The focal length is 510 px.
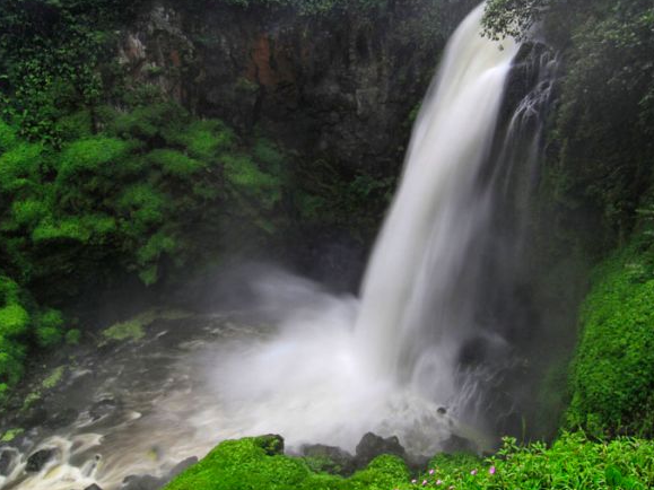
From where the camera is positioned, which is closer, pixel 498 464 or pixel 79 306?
pixel 498 464

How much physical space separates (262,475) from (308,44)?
11.3 m

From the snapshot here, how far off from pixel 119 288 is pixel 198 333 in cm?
223

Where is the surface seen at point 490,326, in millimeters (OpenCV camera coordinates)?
(2929, 1462, 9170)

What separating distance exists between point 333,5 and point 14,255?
9.62 m

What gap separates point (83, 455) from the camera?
8.64m

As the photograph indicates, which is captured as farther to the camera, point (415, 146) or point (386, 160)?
point (386, 160)

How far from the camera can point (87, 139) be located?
1206 cm

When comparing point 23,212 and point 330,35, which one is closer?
point 23,212

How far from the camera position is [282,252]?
1455cm

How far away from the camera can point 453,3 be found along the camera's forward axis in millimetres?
12379

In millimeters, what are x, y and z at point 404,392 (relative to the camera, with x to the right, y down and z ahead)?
(1483, 2801, 9766)

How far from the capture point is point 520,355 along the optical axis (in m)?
8.45

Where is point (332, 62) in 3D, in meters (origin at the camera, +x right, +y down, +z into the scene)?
(0.15, -4.84, 13.65)

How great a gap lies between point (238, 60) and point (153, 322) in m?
7.13

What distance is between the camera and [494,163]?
29.0ft

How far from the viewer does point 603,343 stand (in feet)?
19.3

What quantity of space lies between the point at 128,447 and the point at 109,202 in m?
5.68

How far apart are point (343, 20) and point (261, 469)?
37.3 ft

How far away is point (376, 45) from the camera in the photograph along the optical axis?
13301 mm

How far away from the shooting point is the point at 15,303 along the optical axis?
1087 centimetres

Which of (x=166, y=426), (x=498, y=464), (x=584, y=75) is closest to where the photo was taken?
(x=498, y=464)

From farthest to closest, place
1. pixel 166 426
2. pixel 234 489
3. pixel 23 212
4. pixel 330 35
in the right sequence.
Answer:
1. pixel 330 35
2. pixel 23 212
3. pixel 166 426
4. pixel 234 489
